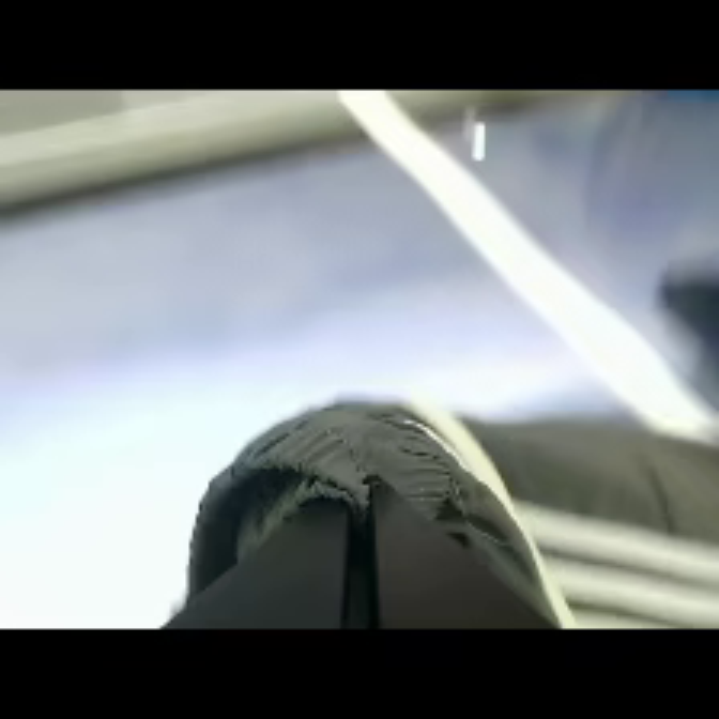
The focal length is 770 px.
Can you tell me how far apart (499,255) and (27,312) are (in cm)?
38.2

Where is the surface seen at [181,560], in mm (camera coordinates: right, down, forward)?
(-95, 117, 479)

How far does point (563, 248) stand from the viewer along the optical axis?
0.654 meters

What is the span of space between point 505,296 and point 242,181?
0.865 ft

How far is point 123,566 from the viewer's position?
1.559 feet

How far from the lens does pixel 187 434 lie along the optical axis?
1.744 ft

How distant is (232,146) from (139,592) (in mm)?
442

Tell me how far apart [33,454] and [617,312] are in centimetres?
44.6

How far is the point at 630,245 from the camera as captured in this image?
0.657 meters

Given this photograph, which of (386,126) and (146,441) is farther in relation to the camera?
(386,126)

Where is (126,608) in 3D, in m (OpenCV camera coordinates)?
(-0.125, 0.142, 0.464)

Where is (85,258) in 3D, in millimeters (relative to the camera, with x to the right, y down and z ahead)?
(-206, -94, 634)

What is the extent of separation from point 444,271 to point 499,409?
142 millimetres

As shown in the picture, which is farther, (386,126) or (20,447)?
(386,126)

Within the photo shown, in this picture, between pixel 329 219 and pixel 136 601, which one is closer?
pixel 136 601

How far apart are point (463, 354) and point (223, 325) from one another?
18.5 centimetres

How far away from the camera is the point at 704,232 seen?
0.671 meters

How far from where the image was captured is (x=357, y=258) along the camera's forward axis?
64.5cm

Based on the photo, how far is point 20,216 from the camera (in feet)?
2.184

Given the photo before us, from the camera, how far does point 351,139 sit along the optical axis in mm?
743

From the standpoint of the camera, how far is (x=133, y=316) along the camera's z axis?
0.596 metres
